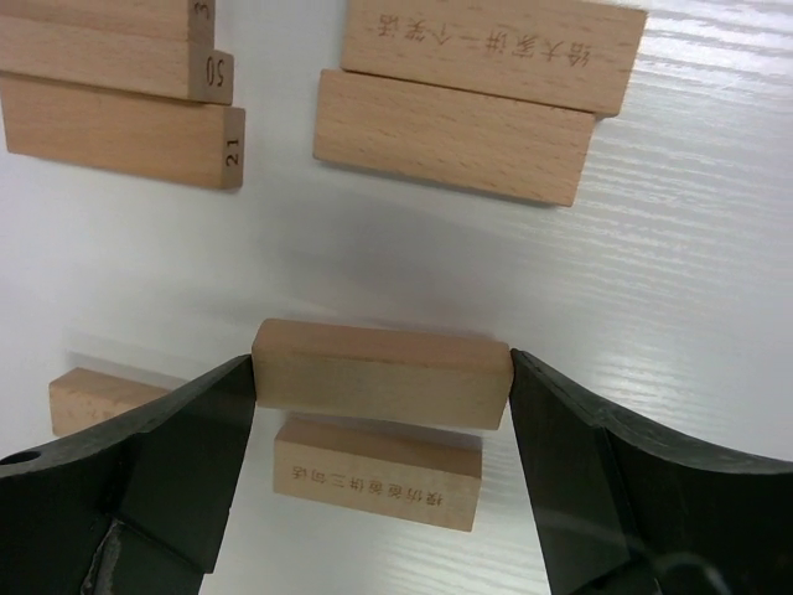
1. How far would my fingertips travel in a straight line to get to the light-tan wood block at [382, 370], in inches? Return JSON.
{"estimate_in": 0.4}
